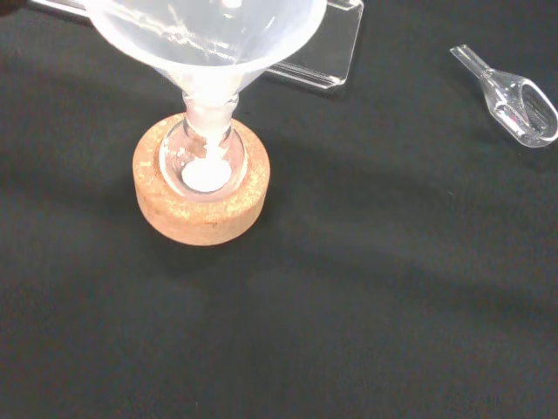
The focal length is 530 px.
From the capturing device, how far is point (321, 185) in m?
0.351

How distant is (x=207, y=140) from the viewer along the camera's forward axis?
27.9cm

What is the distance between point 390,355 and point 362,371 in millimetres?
20

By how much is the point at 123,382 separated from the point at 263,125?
187 millimetres

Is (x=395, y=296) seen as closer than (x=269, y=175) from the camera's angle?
Yes

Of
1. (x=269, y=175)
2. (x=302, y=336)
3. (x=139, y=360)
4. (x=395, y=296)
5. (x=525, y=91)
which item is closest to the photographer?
(x=139, y=360)

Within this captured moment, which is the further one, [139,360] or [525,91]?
[525,91]

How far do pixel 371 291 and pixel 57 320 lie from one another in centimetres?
17.6

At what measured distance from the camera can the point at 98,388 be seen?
0.266 meters

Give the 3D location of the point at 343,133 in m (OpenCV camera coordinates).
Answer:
(0.044, -0.054, 0.376)

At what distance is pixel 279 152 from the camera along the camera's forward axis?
35.8 cm

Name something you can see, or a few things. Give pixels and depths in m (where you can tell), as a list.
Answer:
- small round flask (206, 164): 0.296 m
- small clear scoop (513, 89)

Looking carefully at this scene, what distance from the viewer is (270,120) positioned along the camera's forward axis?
1.217ft

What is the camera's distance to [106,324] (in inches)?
11.11

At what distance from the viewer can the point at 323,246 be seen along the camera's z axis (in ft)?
1.080

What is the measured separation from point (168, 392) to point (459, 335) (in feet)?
0.554

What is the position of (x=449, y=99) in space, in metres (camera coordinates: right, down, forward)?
(0.129, -0.085, 0.412)

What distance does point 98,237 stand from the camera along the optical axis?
30.5 cm
